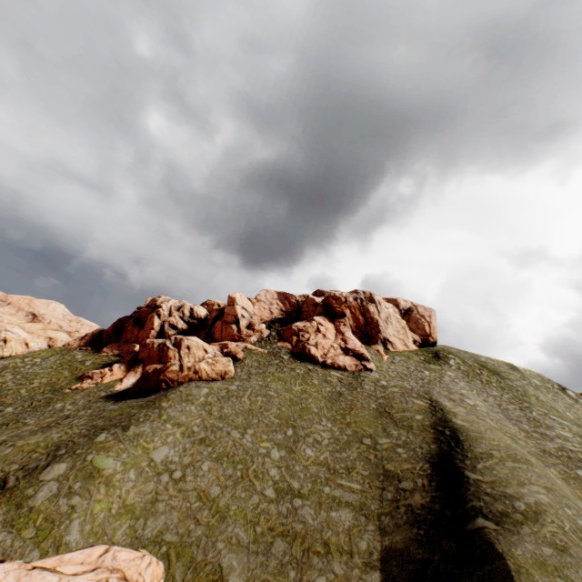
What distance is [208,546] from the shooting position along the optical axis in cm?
1636

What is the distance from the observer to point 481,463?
2012 centimetres

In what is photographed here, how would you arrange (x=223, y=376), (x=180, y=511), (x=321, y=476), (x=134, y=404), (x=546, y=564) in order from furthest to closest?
1. (x=223, y=376)
2. (x=134, y=404)
3. (x=321, y=476)
4. (x=180, y=511)
5. (x=546, y=564)

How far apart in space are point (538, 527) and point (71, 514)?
80.4 feet

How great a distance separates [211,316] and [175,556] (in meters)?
45.3

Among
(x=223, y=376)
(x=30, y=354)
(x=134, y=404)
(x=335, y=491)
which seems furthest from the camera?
(x=30, y=354)

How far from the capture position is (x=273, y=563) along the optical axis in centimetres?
1562

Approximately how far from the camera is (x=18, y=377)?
3862cm

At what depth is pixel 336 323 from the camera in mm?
50938

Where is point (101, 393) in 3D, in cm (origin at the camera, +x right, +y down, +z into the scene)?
(-2228, 1202, 3419)

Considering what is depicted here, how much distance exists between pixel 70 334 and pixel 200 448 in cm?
4979

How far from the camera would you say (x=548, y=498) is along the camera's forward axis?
1590 cm

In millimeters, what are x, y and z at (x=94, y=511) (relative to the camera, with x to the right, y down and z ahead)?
(-11438, 12812, 16906)

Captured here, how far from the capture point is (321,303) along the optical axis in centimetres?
5472

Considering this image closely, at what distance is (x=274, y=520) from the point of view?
60.0 ft

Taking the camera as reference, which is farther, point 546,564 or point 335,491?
point 335,491

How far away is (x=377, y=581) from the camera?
14.4m

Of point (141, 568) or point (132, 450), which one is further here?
point (132, 450)

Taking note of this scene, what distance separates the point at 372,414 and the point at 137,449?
881 inches

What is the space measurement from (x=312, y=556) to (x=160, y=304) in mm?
47768

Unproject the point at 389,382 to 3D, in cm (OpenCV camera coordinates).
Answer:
(1336, 1238, 3941)

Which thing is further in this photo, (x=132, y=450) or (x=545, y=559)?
(x=132, y=450)

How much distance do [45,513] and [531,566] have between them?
23.9m
